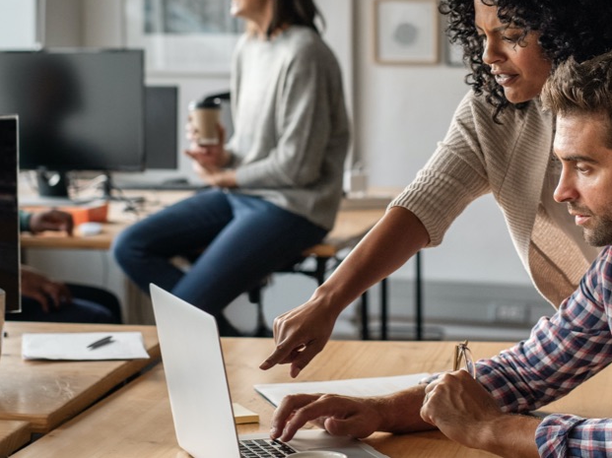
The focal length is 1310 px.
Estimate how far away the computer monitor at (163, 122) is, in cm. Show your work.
Edge pixels: (161, 85), (161, 170)
Real size: about 29.8 cm
Size in pixels = 170 - 85 = 85 px
Distance from the camera = focal length * real size / size in pixels = 1310 * 29.8 / 85 = 459.3 cm
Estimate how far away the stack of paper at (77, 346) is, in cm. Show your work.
Edge pixels: (20, 348), (144, 345)
Real size: about 19.2 cm
Size in pixels = sqrt((144 - 20)^2 + (348 - 345)^2) = 124 px
Distance from the camera = focal length * real size / size in pixels = 1310 * 19.2 / 124 = 202.8 cm
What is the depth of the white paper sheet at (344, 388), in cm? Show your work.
Edge pixels: (256, 392), (427, 381)
Real size: about 23.7 cm
Size in pixels = sqrt((427 - 256)^2 + (392 - 381)^2) = 171 px
Distance from the camera = focal length * real size / size in pixels = 1310 * 23.7 / 171 = 181.6 cm
